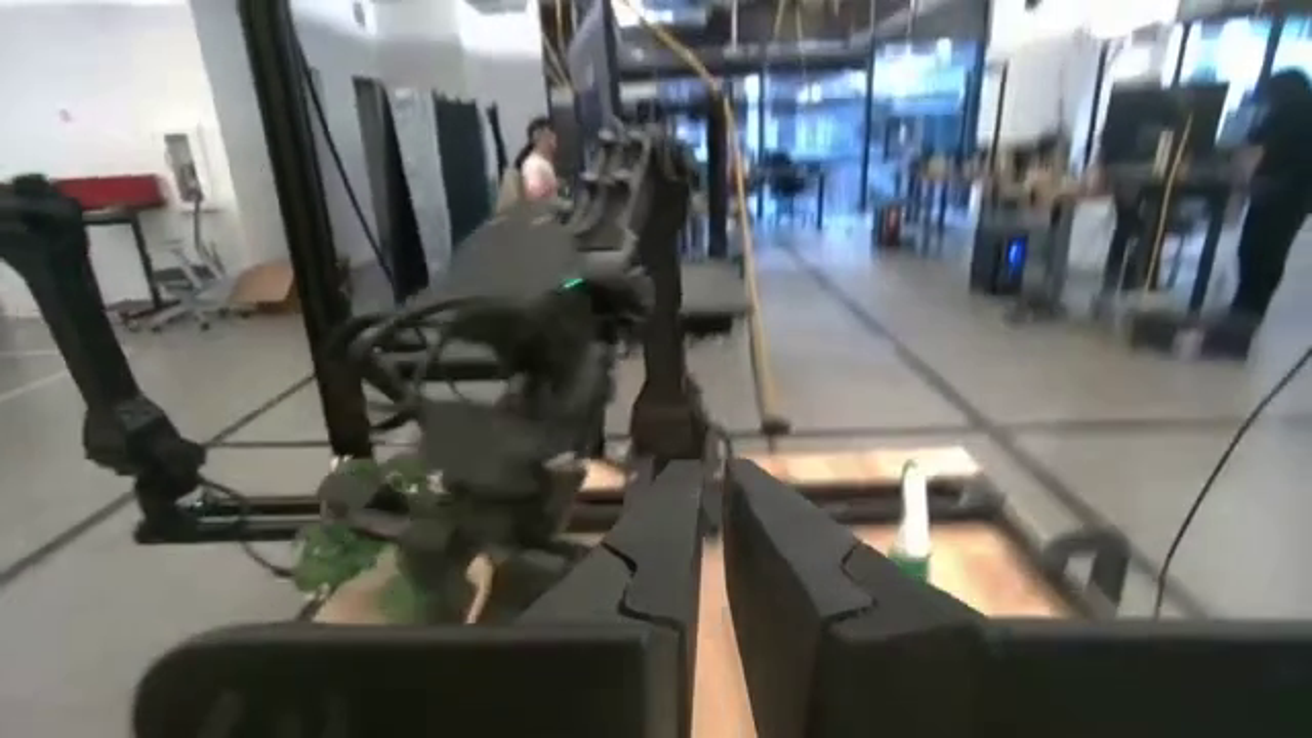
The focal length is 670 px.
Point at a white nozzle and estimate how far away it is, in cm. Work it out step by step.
Pixel: (913, 534)
Edge pixels: (914, 464), (914, 556)
Apparent span = 556 - 464 = 92 px
Physical span ≈ 7.2 cm
Distance from the camera = focal length × physical span / apparent span = 670 × 7.2 / 92 = 52.4 cm
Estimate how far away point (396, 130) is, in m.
4.757
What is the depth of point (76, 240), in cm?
65.3
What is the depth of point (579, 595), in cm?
6.4
